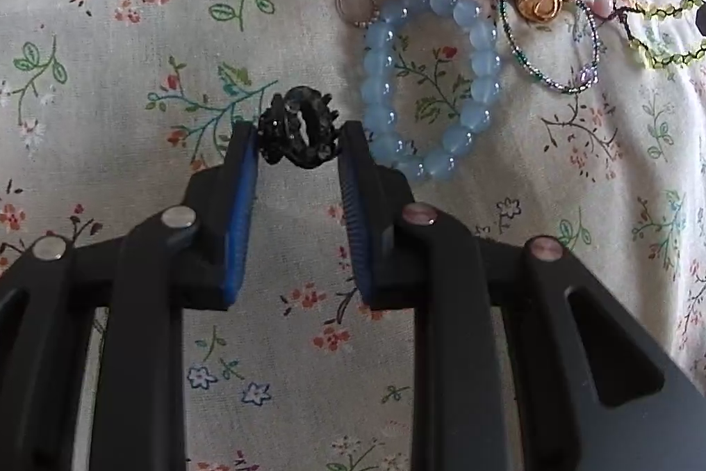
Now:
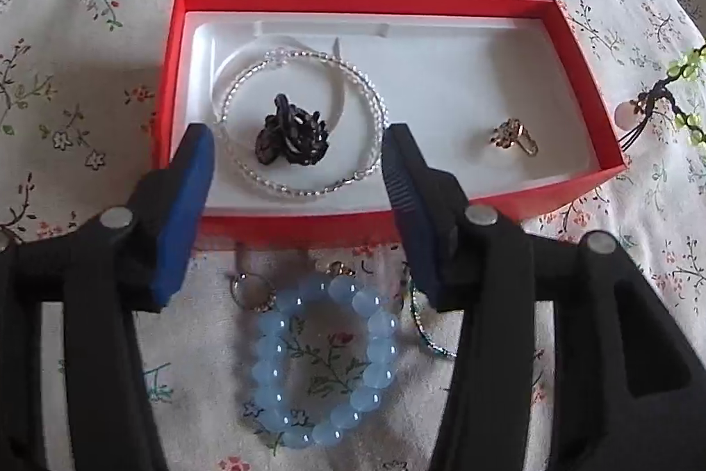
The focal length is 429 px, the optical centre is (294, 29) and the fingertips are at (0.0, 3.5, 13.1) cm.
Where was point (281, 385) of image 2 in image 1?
[390, 105]
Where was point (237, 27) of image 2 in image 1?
out of view
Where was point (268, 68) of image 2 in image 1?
out of view
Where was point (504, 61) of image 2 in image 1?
out of view
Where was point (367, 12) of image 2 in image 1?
out of view
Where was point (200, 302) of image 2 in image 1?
[307, 13]
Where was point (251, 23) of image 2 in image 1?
out of view
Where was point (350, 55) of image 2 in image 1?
out of view
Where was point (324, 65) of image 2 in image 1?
out of view
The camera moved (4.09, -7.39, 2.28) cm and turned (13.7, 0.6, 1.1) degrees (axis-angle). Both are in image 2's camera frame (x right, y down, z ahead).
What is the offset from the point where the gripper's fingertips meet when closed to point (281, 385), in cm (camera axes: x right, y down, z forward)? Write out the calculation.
In image 1: (390, 105)
Lens distortion: too large to triangulate
Depth by eye ≈ 12.3 cm
Right of the camera ≈ -0.5 cm
Down from the camera ≈ 13.8 cm
From the fingertips = (right, down, depth) − fingertips = (-0.5, 13.8, 12.3) − (0.0, 3.5, 13.1) = (-0.5, 10.3, -0.8) cm
Between the fingers? no
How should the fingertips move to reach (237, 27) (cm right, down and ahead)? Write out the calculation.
In image 1: out of view, so can't triangulate
Depth by eye ≈ 17.4 cm
Right of the camera = (x − centre x) × depth ÷ focal length = (237 − 294) × 17.4 ÷ 429 = -2.3 cm
Down from the camera = (y − centre y) × depth ÷ focal length = (27 − 29) × 17.4 ÷ 429 = -0.1 cm
From the fingertips = (right, down, depth) − fingertips = (-2.3, -0.1, 17.4) − (0.0, 3.5, 13.1) = (-2.3, -3.6, 4.3) cm
Between the fingers? no
